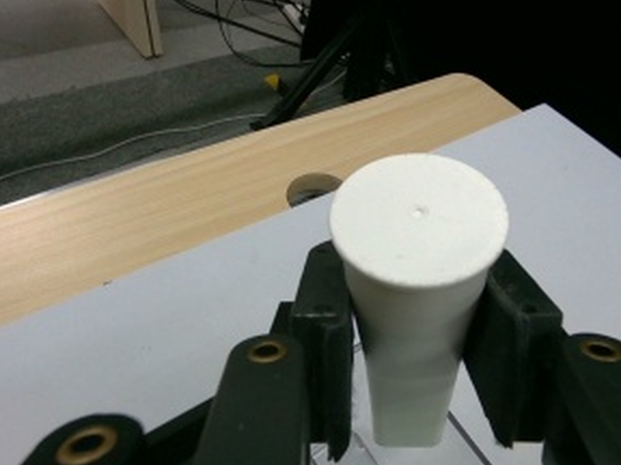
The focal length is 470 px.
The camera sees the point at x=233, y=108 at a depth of 149.1 cm.
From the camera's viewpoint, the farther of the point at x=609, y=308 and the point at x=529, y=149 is the point at x=529, y=149.
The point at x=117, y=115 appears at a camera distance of 141.8 cm.
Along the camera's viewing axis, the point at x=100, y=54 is 159.0 cm out.
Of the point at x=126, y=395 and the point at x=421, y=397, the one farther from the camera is the point at x=126, y=395.
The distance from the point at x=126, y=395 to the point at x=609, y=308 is 28.2 cm.
